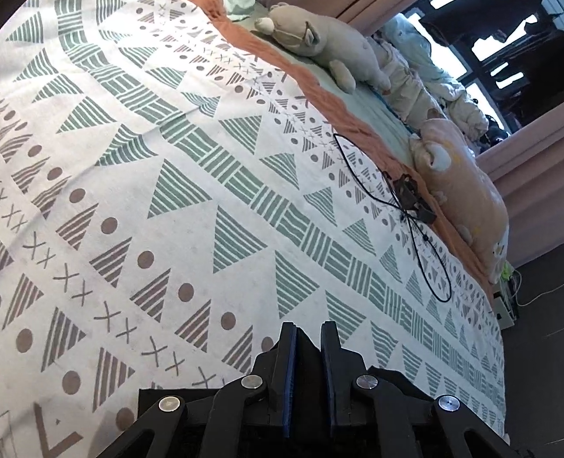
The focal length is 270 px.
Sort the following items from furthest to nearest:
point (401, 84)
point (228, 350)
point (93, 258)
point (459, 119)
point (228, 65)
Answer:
point (459, 119) > point (401, 84) > point (228, 65) > point (228, 350) > point (93, 258)

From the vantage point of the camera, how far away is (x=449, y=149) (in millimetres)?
775

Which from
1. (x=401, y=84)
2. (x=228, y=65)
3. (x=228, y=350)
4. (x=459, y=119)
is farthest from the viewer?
(x=459, y=119)

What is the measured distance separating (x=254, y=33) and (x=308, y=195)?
0.641m

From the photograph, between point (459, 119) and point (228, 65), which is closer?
point (228, 65)

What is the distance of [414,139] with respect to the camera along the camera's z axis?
1006 millimetres

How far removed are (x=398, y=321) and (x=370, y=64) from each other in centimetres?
97.1

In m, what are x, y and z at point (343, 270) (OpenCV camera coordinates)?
(0.085, 0.056, 0.359)

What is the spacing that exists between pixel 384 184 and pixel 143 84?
520 mm

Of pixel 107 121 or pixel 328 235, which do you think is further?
pixel 328 235

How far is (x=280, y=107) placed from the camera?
475mm

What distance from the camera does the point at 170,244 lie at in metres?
0.232

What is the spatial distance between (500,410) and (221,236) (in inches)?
36.99

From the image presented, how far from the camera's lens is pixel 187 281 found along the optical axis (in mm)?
225

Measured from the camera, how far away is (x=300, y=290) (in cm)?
29.8

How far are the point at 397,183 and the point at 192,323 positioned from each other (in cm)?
58.3

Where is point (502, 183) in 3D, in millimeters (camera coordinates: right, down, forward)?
(1238, -306, 1127)

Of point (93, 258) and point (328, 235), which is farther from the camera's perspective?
point (328, 235)

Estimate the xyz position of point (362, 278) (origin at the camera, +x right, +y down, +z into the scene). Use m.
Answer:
(0.116, 0.070, 0.370)

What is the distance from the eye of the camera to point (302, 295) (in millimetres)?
295

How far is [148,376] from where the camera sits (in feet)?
0.530

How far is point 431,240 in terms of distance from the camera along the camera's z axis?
0.593 meters

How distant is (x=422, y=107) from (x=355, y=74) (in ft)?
1.695
